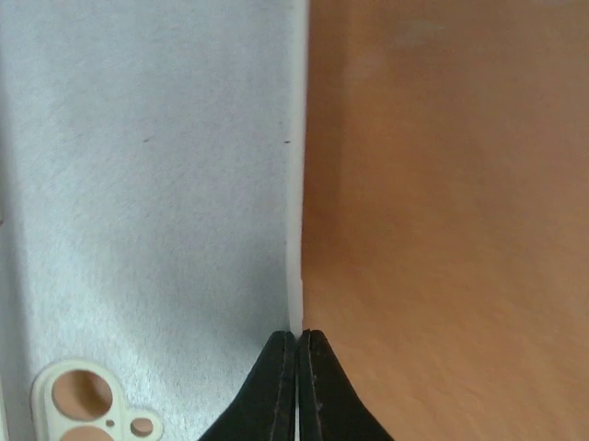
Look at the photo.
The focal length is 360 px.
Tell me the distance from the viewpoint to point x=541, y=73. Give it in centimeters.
Around 11 cm

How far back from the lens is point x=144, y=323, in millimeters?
Around 116 mm

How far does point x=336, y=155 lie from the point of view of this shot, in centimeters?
Around 11 cm

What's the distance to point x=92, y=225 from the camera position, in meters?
Around 0.11 m

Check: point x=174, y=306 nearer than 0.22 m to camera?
Yes

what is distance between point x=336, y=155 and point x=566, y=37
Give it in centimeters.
Around 8 cm

